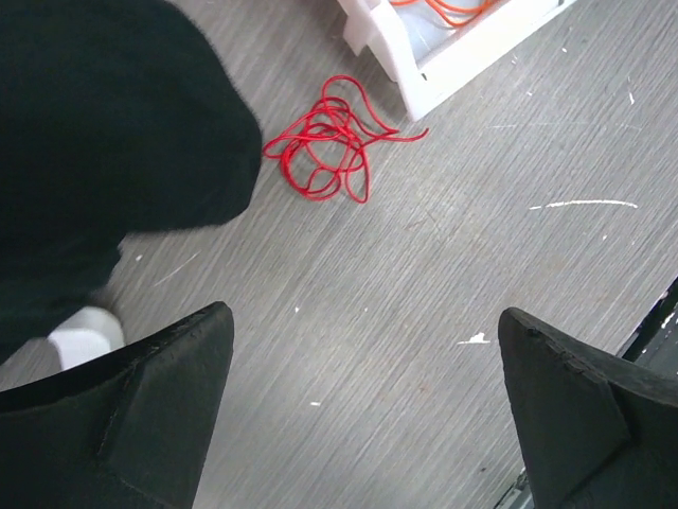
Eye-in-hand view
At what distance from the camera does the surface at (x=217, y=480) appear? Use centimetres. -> Roughly 32.6 cm.
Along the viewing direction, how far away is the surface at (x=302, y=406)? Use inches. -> 12.5 in from the camera.
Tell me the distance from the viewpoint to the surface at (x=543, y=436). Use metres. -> It's about 0.105 m away.
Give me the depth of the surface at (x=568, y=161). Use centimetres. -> Around 29.5 cm.
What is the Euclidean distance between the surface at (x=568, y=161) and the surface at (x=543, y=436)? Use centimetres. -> About 24.1 cm, straight-line.
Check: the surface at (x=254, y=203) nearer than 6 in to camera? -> No.
